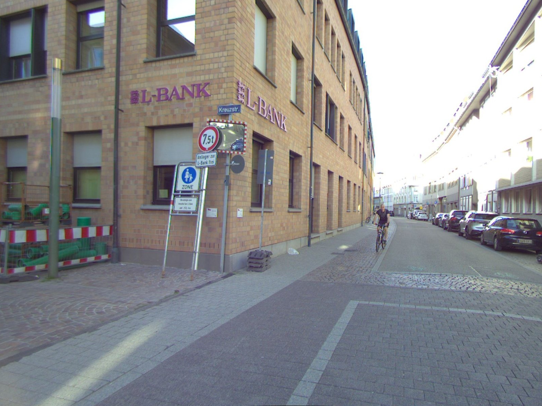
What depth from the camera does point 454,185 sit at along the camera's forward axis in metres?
41.5

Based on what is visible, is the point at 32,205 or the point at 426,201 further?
the point at 426,201

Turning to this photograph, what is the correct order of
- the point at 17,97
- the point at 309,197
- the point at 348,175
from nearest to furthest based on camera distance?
the point at 17,97, the point at 309,197, the point at 348,175

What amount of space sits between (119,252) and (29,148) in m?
4.57

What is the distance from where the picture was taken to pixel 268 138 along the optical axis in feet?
34.3

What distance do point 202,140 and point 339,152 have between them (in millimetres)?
14547

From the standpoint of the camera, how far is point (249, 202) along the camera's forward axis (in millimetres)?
9078

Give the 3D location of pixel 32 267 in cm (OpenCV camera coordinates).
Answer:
(-506, 131, 745)

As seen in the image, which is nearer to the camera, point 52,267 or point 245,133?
point 52,267

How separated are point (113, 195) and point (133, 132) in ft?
5.52

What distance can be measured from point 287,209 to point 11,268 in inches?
301

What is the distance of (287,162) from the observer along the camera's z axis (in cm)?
1343

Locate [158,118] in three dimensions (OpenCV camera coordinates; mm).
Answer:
(-2901, -2094, 8848)

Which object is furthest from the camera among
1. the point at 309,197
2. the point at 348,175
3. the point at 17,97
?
the point at 348,175

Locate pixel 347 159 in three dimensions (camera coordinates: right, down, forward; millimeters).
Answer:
(5463, -3000, 23481)

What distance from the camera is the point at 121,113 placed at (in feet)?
30.7

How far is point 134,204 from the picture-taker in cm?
913

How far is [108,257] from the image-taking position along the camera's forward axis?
9.12 m

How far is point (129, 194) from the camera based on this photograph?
30.0 feet

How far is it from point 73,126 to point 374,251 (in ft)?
34.1

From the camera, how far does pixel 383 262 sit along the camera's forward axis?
9.14 metres

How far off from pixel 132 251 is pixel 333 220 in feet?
41.9

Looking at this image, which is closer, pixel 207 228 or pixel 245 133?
pixel 207 228
